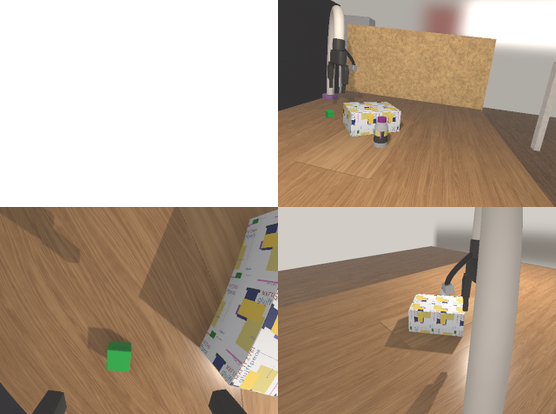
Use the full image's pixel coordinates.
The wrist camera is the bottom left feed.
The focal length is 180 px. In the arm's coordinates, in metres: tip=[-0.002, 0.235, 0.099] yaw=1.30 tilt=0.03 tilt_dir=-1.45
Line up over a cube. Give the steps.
Cube: at (118, 356)
Where the gripper would land: (135, 335)
Gap right in the picture: about -0.020 m
Gap up in the picture: about -0.015 m
Picture right, in the arm's axes = (cos(yaw), sin(yaw)) = (cos(1.30), sin(1.30)) = (0.267, 0.964)
Picture up, in the arm's axes = (-sin(yaw), cos(yaw)) = (-0.964, 0.267)
Move = gap right * picture right + gap up * picture up = -0.020 * (0.267, 0.964) + (-0.015) * (-0.964, 0.267) = (0.009, -0.023) m
New position = tip + move = (-0.002, 0.235) + (0.009, -0.023) = (0.007, 0.212) m
Distance to move = sqrt(0.009^2 + (-0.023)^2) = 0.025 m
Lined up before moving (within 0.02 m)? 0.025 >= 0.02, so no
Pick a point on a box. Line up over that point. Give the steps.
Box: at (277, 306)
Where the gripper would land: (135, 335)
Gap right in the picture: about 0.119 m
Gap up in the picture: about 0.059 m
Picture right, in the arm's axes = (cos(yaw), sin(yaw)) = (cos(1.30), sin(1.30)) = (0.267, 0.964)
Picture up, in the arm's axes = (-sin(yaw), cos(yaw)) = (-0.964, 0.267)
Move = gap right * picture right + gap up * picture up = 0.119 * (0.267, 0.964) + 0.059 * (-0.964, 0.267) = (-0.025, 0.130) m
New position = tip + move = (-0.002, 0.235) + (-0.025, 0.130) = (-0.027, 0.365) m
Distance to move = sqrt((-0.025)^2 + 0.130^2) = 0.132 m
Lined up before moving (within 0.02 m)? 0.132 >= 0.02, so no
